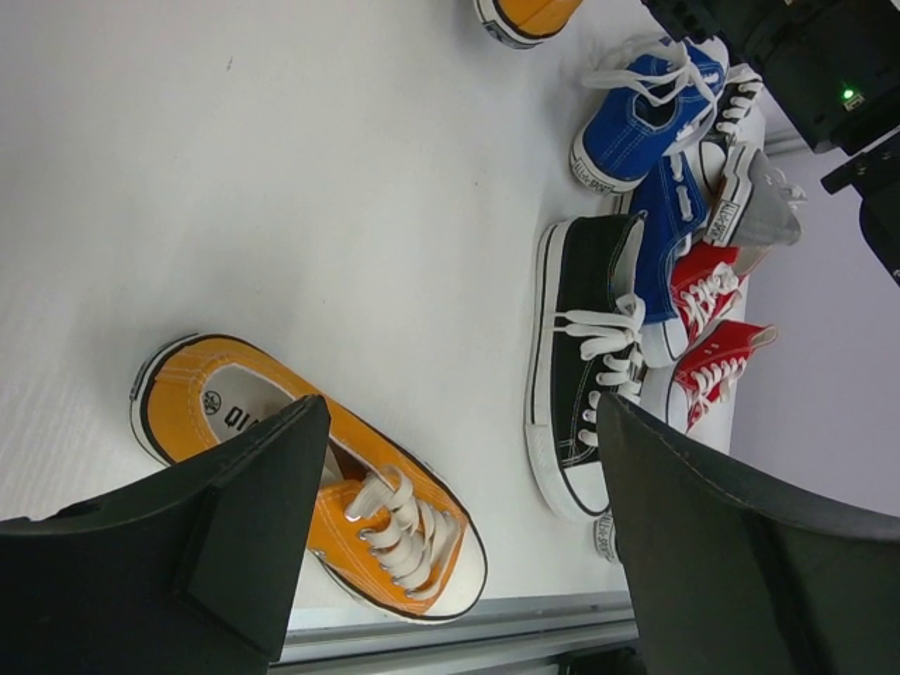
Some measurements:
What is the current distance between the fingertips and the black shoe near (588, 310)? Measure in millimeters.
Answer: About 306 mm
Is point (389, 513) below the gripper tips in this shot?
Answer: Yes
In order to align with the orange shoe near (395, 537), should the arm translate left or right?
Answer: Left
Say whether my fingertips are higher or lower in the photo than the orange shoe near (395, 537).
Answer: Higher
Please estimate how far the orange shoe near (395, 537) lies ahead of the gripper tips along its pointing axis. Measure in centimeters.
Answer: About 1.6 cm
